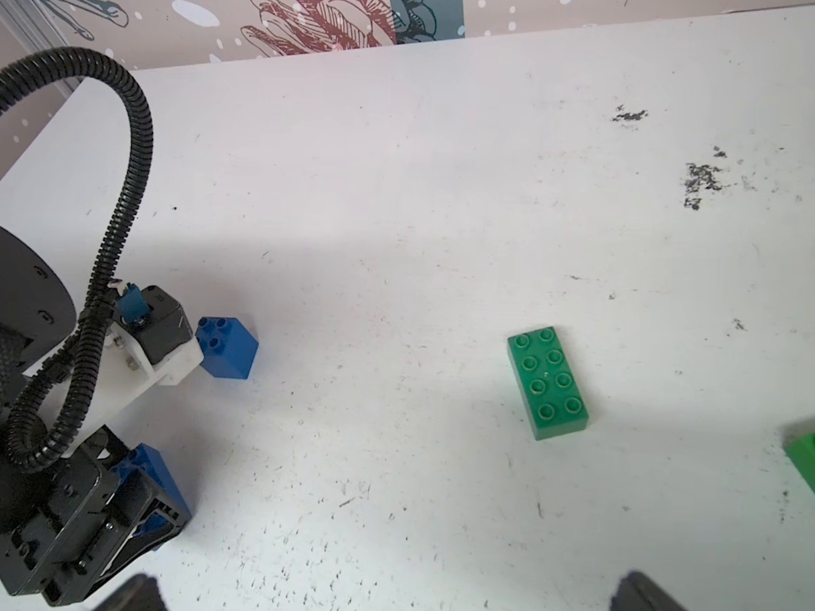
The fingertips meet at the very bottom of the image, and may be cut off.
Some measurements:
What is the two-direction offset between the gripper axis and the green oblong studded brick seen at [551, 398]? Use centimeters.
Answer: Aligning the claw with the green oblong studded brick seen at [551, 398] in the gripper frame takes 10.0 cm right and 7.2 cm down.
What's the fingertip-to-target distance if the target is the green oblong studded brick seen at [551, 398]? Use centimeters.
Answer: That's about 21.6 cm.
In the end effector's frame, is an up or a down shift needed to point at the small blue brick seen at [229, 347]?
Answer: In the gripper's own frame, the vertical direction toward the small blue brick seen at [229, 347] is down.
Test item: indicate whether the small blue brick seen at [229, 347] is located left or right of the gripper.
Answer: For the small blue brick seen at [229, 347], it's left.
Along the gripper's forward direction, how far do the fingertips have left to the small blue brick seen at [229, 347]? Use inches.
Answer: The small blue brick seen at [229, 347]: 9.5 in.
